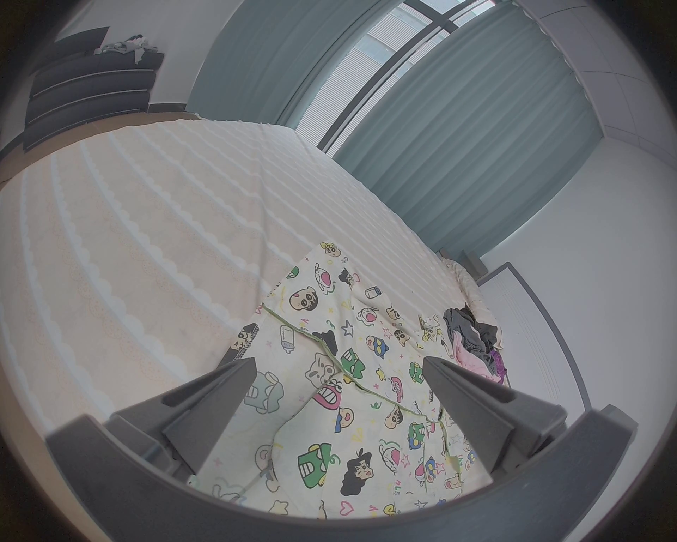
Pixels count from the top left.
| camera-to-spot at pixel column 225, row 283 distance | 213 millimeters |
| the spot at pixel column 305, row 341/the spot at pixel column 386, row 199 farther from lens | the spot at pixel column 386, row 199 |
| the spot at pixel column 273, row 336 observed depth | 212 millimeters |
| measured depth of the spot at pixel column 446, row 177 | 1238 millimeters |
| depth at the spot at pixel column 384, row 172 | 1333 millimeters |
